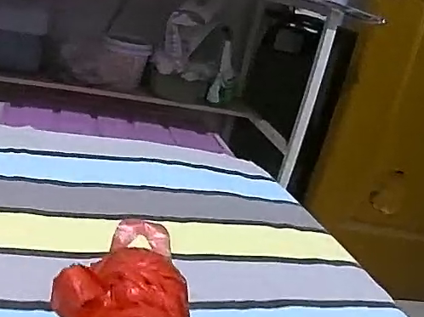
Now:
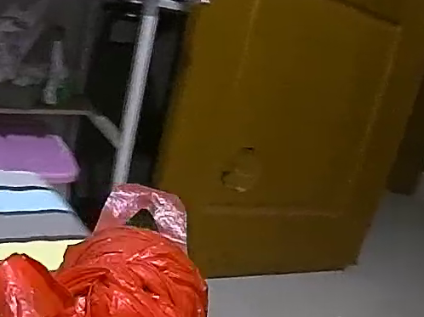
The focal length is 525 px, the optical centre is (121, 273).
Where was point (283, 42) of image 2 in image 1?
out of view
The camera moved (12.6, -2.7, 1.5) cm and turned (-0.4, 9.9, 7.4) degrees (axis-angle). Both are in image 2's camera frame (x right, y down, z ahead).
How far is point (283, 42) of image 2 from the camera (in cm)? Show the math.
Match in image 1: out of view, so can't triangulate
Estimated depth: about 110.5 cm
